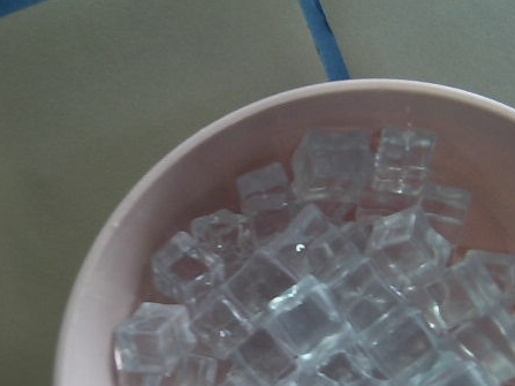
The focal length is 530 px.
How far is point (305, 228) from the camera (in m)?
0.205
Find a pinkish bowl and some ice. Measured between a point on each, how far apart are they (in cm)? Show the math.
Pinkish bowl: at (500, 154), depth: about 18.2 cm
Ice: at (154, 337), depth: about 20.1 cm
Difference across the image: about 13.7 cm
Depth difference = 20.1 - 18.2 = 1.9 cm
Distance = sqrt(difference across the image^2 + depth difference^2) = sqrt(13.7^2 + 1.9^2) = 13.8 cm
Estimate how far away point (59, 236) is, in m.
0.269
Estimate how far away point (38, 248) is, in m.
0.270
